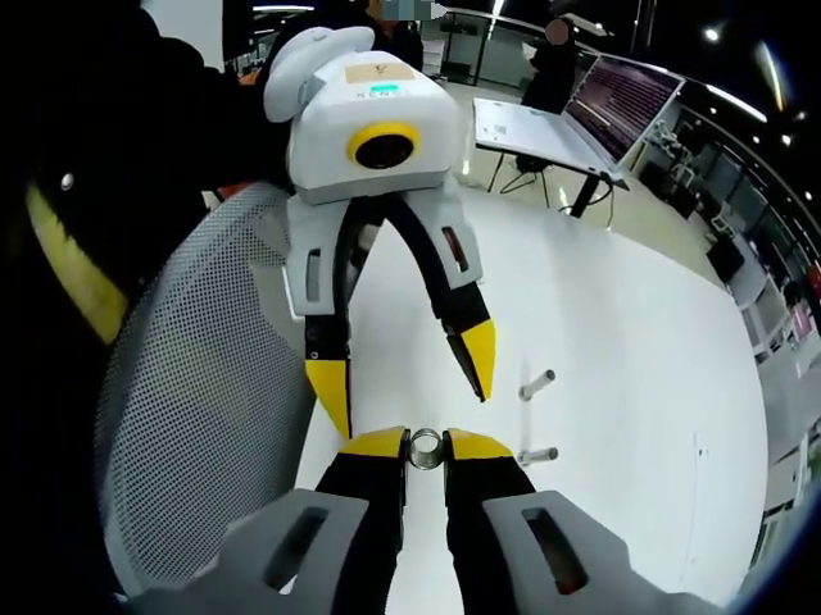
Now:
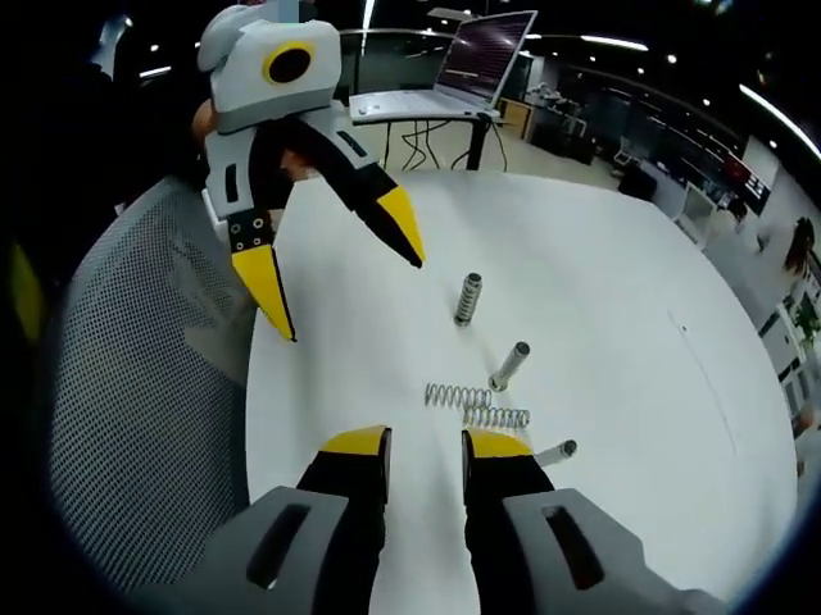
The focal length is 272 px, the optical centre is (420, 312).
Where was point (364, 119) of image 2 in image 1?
[488, 144]
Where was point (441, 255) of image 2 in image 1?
[525, 319]
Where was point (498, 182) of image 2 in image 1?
[599, 242]
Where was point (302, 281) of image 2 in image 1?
[391, 305]
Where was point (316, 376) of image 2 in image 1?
[382, 405]
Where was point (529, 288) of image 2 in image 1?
[587, 377]
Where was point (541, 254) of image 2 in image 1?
[612, 341]
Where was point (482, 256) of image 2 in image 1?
[560, 331]
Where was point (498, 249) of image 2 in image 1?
[576, 325]
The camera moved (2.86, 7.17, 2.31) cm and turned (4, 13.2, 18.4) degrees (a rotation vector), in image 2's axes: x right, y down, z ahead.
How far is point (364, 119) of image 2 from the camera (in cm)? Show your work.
In image 1: (488, 144)
Lens distortion: too large to triangulate
Depth by eye: about 34.7 cm
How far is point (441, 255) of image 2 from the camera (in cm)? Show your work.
In image 1: (525, 319)
Lens distortion: small
With the camera's turn undone = (525, 319) rotated by (-4, -13.2, -18.4) degrees = (459, 315)
Parallax in y = 315 - 255 = 60 px
Pixels from centre = 315 - 312 = 3 px
Depth = (focal length * move down - pixels from centre * move ahead) / parallax = (272 * 7.17 - 3 * 2.31) / 60 = (1950.24 - 6.93) / 60 = 1943.31 / 60 = 32.4 cm
